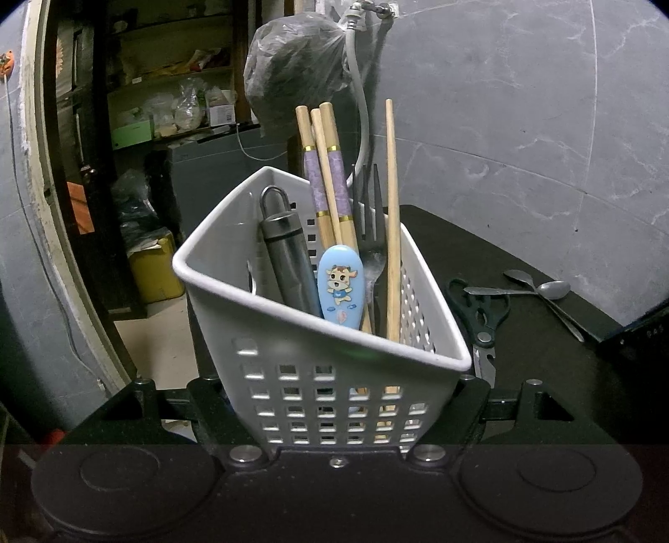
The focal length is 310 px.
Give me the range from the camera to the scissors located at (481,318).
I'd say 32.8 cm.
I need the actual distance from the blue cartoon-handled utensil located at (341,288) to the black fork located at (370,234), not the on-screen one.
roughly 4.0 cm
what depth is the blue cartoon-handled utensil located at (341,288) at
It's roughly 15.4 cm from the lens.
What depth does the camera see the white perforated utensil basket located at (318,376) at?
Around 8.5 cm.
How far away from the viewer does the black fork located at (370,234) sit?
Estimated at 17.3 cm.
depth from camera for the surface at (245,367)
Maybe 8.4 cm.
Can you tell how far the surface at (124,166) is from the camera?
Maybe 147.1 cm.
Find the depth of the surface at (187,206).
Roughly 103.4 cm.
